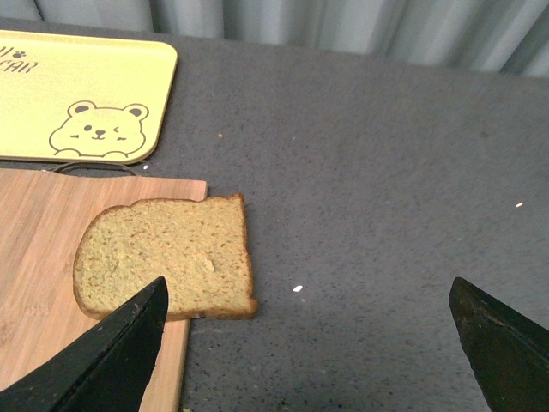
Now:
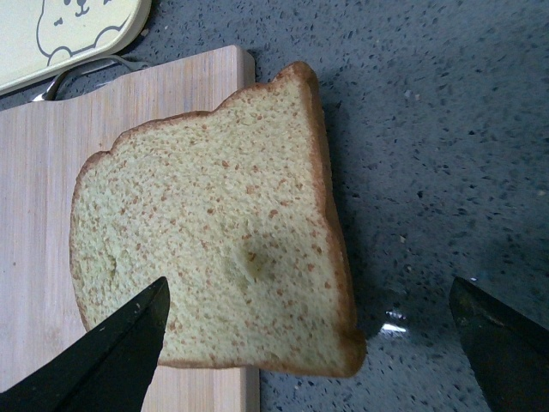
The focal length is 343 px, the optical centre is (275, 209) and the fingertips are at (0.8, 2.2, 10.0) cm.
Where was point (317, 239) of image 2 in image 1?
[242, 257]
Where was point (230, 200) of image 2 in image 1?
[203, 237]
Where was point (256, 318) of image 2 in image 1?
[209, 288]
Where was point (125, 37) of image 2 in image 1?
[135, 159]
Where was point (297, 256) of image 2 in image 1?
[232, 262]
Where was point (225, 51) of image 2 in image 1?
[199, 182]
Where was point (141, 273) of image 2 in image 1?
[139, 267]
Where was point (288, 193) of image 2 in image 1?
[231, 238]
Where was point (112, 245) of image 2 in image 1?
[119, 252]
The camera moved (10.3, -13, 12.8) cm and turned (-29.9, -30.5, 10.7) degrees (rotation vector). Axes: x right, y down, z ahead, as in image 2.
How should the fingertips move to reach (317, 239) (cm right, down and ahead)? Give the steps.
Match in image 1: (242, 257)
Lens distortion: small
With the camera's turn undone = (242, 257) rotated by (29.9, 30.5, -10.7) degrees = (435, 48)
Parallax in y = 48 − 239 = -191 px
Pixels from centre = 48 − 209 = -161 px
Depth = (focal length × move down − pixels from centre × move ahead) ÷ parallax = (343 × (-13) − (-161) × 12.8) ÷ (-191) = (-4459 − (-2060.8)) ÷ (-191) = -2398.2 ÷ (-191) = 12.6 cm
Right of the camera = (x − centre x) × depth ÷ focal length = (317 − 275) × 12.6 ÷ 343 = 1.5 cm
Down from the camera = (y − centre y) × depth ÷ focal length = (239 − 209) × 12.6 ÷ 343 = 1.1 cm
Offset = (right, down, depth) − fingertips = (1.5, 1.1, 12.6) − (0.8, 2.2, 10.0) = (0.7, -1.1, 2.6) cm
Between the fingers? no
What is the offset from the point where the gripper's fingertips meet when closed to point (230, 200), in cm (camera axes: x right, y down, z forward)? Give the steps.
Match in image 1: (203, 237)
Lens distortion: small
With the camera's turn undone = (203, 237) rotated by (29.9, 30.5, -10.7) degrees = (385, 37)
Parallax in y = 37 − 200 = -163 px
Pixels from centre = 37 − 209 = -172 px
Depth = (focal length × move down − pixels from centre × move ahead) ÷ parallax = (343 × (-13) − (-172) × 12.8) ÷ (-163) = (-4459 − (-2201.6)) ÷ (-163) = -2257.4 ÷ (-163) = 13.8 cm
Right of the camera = (x − centre x) × depth ÷ focal length = (230 − 275) × 13.8 ÷ 343 = -1.8 cm
Down from the camera = (y − centre y) × depth ÷ focal length = (200 − 209) × 13.8 ÷ 343 = -0.4 cm
Offset = (right, down, depth) − fingertips = (-1.8, -0.4, 13.8) − (0.8, 2.2, 10.0) = (-2.6, -2.6, 3.8) cm
Between the fingers? no
